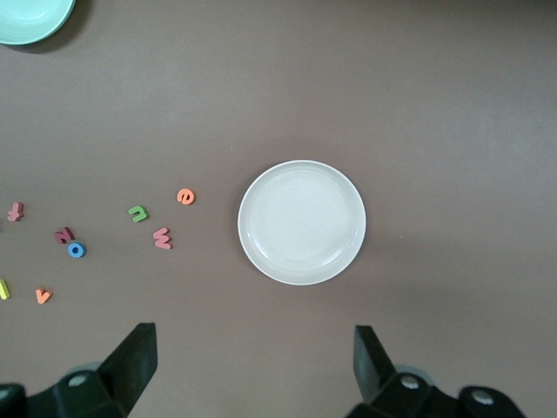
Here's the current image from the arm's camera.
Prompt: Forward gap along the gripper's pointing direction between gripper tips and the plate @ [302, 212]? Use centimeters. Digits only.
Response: 37.9

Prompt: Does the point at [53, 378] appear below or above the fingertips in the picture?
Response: below

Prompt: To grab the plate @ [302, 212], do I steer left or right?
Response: right

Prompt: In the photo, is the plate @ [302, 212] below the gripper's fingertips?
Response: no

